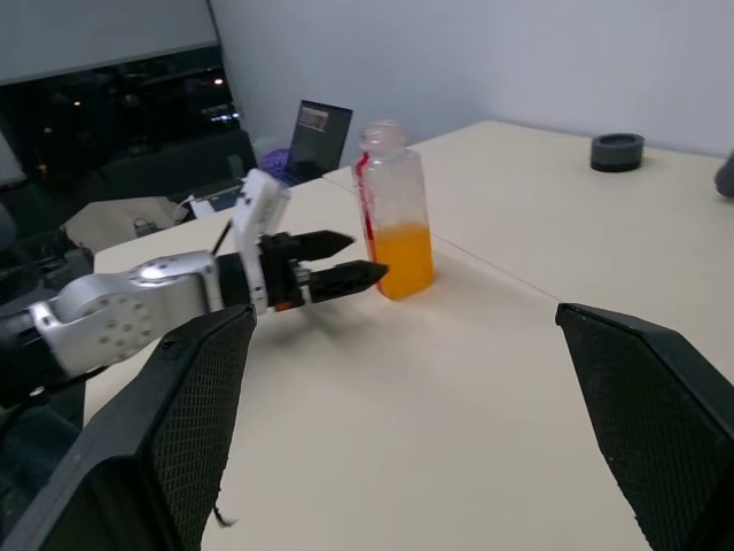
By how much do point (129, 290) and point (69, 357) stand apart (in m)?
0.057

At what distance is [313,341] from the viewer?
15.40 inches

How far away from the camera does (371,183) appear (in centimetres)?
36.9

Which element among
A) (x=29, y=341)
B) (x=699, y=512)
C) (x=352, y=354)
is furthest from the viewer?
(x=352, y=354)

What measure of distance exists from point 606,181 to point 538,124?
0.901 feet

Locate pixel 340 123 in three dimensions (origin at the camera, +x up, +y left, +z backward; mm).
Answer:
(343, 44, -994)

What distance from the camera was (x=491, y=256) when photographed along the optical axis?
1.513 ft

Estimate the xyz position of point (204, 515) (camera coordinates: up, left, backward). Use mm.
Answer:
(-37, 24, -70)

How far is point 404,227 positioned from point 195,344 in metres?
0.328

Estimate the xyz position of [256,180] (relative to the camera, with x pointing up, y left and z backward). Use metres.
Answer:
(0.073, 0.078, -0.337)

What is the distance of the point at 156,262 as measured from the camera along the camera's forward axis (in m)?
0.343

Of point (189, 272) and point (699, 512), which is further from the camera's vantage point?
point (189, 272)

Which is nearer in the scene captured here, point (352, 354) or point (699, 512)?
point (699, 512)

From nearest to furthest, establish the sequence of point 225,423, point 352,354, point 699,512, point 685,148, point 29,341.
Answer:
point 699,512 < point 225,423 < point 29,341 < point 352,354 < point 685,148

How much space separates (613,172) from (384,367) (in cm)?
43.5

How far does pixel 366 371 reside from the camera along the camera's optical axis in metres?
0.349

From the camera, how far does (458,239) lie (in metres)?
0.502

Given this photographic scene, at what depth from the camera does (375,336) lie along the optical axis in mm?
384

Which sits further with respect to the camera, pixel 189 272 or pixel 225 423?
pixel 189 272

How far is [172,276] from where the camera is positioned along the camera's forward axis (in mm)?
332

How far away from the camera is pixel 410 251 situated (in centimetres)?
40.4
